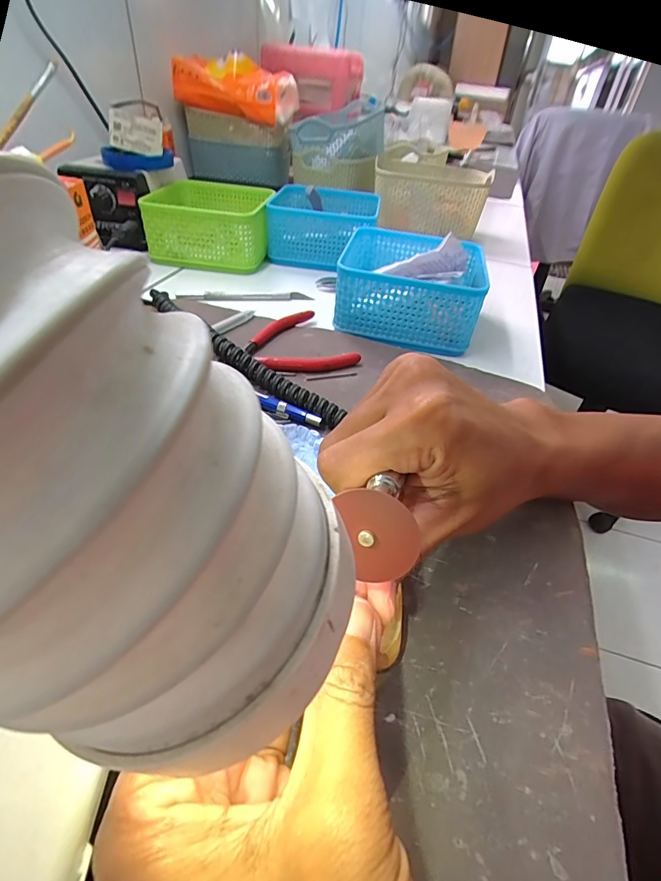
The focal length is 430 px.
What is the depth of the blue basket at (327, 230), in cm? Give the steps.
Opposite edges: (266, 223), (376, 223)
Actual size ~ 14.0 cm
Apparent size = 376 - 266 = 110 px
Depth = focal length * actual size / apparent size = 430 * 14.0 / 110 = 54.7 cm
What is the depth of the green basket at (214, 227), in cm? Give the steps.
Opposite edges: (142, 225), (266, 225)
Actual size ~ 14.9 cm
Apparent size = 266 - 142 = 124 px
Depth = focal length * actual size / apparent size = 430 * 14.9 / 124 = 51.7 cm
